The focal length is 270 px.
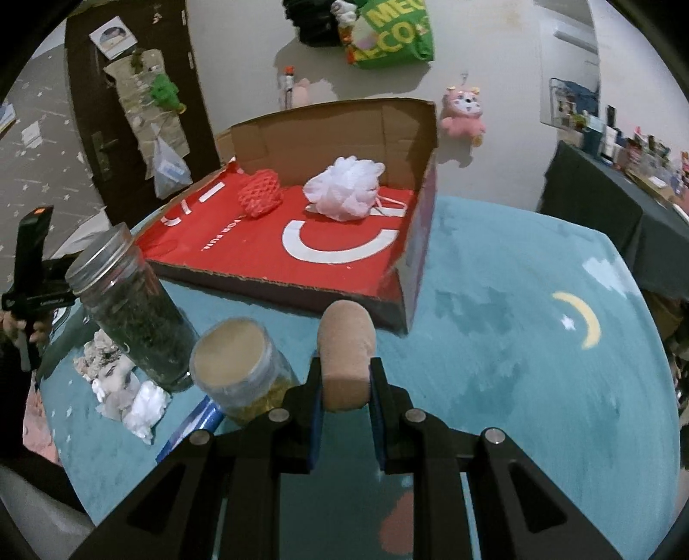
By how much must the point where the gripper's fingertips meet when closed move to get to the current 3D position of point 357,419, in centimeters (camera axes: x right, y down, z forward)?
(0.6, 3.7, 2.0)

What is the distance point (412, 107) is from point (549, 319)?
0.955 feet

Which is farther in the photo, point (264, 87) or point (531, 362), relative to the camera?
point (264, 87)

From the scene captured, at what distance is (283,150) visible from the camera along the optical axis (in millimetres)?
378

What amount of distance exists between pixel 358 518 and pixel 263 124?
49.3cm

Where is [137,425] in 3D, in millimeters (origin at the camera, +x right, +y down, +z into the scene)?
(-154, 93, 133)

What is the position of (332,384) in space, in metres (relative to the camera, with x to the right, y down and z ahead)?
(-0.005, 0.034, 0.102)

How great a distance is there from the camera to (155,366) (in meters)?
0.15

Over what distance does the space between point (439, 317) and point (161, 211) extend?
1.259ft

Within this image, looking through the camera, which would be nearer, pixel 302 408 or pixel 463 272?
pixel 302 408

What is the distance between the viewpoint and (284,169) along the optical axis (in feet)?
1.32

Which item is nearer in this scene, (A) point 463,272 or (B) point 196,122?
(A) point 463,272

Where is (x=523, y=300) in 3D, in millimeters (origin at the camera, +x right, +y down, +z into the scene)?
(156, 1, 193)

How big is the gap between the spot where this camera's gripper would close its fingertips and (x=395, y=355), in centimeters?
5.9

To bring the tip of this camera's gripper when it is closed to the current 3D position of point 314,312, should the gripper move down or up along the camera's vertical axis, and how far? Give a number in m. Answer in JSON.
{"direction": "up", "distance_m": 0.026}

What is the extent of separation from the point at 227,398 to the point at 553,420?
190 mm

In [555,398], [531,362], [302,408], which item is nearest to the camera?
[302,408]

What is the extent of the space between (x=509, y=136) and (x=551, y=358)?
1.07m

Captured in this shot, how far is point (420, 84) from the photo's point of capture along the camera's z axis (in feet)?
2.53

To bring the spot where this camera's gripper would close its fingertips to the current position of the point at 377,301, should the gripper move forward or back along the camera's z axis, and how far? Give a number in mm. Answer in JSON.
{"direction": "forward", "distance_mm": 31}

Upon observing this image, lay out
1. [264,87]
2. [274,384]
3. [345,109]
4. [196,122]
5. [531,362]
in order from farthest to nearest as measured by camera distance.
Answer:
[196,122] → [264,87] → [345,109] → [531,362] → [274,384]

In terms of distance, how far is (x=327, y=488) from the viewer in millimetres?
120

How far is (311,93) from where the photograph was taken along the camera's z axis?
0.94 meters

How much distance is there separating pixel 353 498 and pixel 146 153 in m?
1.48

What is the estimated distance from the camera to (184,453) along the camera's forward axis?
0.05 metres

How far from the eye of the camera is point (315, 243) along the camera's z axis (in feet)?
0.92

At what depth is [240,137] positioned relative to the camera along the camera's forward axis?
378mm
